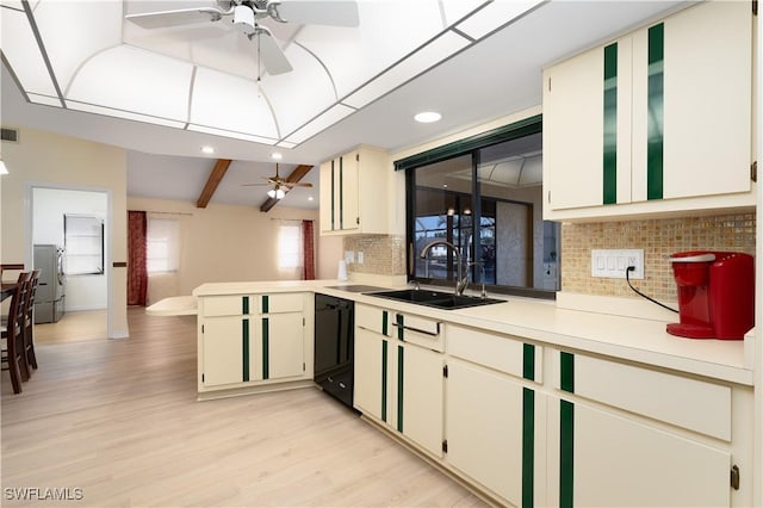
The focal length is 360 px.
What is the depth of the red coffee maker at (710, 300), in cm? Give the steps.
Edge pixels: (710, 250), (710, 339)
Physical size ~ 29.7 cm
Size in pixels = 339 - 250 = 89 px
Depth = focal length * physical size / size in pixels = 360 * 29.7 / 89 = 120.1 cm
